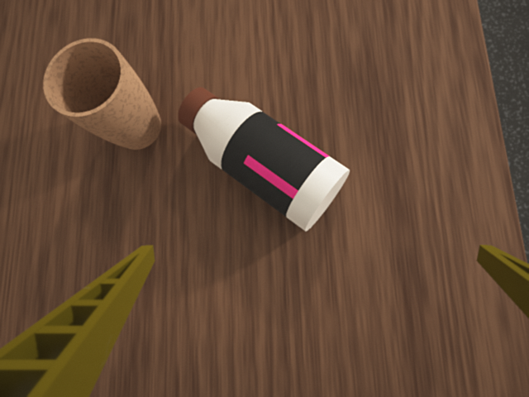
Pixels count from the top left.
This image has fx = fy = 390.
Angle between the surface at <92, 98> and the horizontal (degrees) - 84 degrees
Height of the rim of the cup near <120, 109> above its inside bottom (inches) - 2.8 in
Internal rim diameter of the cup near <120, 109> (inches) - 1.8 in
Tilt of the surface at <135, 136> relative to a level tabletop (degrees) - 83 degrees
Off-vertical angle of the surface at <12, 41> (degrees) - 90 degrees
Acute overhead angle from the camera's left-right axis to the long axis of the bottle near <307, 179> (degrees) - 38 degrees
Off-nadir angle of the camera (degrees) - 15 degrees
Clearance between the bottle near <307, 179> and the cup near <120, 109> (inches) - 0.8 in
